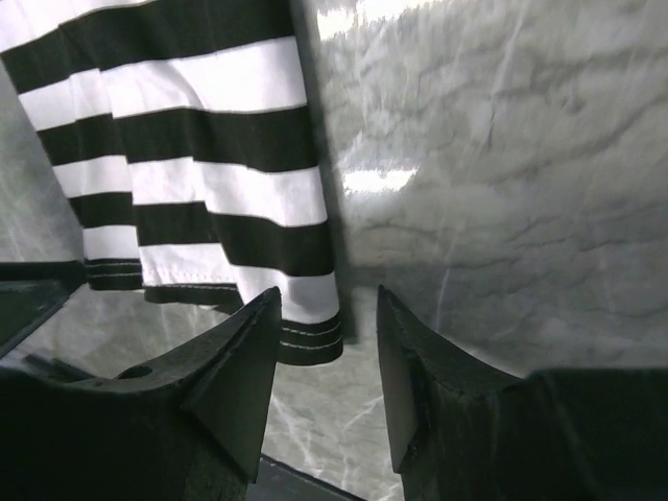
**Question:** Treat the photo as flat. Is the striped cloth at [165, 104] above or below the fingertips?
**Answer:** above

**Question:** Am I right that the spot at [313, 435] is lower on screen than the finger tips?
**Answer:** yes

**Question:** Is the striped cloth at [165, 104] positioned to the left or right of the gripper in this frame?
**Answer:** left

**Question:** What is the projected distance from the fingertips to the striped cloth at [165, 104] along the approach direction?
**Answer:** 6.2 centimetres

